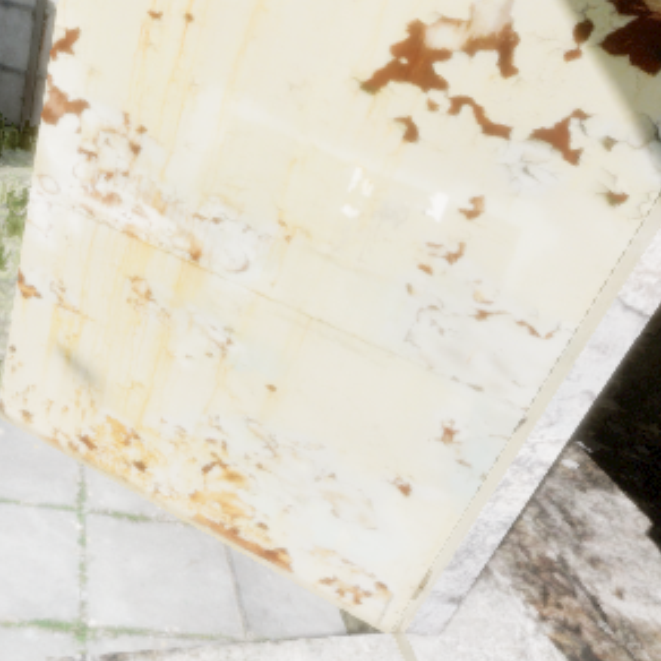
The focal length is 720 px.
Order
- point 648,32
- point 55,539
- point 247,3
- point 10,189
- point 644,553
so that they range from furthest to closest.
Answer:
point 10,189 > point 644,553 > point 55,539 > point 247,3 > point 648,32

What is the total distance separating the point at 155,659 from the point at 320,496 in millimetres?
1254

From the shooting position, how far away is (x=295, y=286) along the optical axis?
3629 mm

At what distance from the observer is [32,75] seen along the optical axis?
39.3 feet

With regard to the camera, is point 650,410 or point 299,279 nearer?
point 299,279

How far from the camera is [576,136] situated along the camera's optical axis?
3.16 metres

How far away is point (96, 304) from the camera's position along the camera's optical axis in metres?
3.98

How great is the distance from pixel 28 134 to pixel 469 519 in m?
11.1

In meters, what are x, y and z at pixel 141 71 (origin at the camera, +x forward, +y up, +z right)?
(3.55, 1.22, -0.94)

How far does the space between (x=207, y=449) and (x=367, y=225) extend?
1538 mm

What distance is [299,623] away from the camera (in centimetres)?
443

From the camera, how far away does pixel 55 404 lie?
168 inches

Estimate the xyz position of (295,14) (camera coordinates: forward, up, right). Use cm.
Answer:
(330, 131, -19)

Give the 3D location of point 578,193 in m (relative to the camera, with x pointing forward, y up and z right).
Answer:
(3.21, 0.51, 0.93)

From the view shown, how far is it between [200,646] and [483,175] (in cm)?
287

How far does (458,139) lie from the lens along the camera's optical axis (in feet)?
10.7

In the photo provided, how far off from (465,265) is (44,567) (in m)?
2.89

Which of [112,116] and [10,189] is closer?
[112,116]

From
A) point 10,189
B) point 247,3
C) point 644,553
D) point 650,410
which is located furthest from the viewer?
point 10,189

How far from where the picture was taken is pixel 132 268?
385cm

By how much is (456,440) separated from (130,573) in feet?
7.06

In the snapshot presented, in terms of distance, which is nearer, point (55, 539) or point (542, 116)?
point (542, 116)

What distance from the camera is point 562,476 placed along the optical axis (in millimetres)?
6710
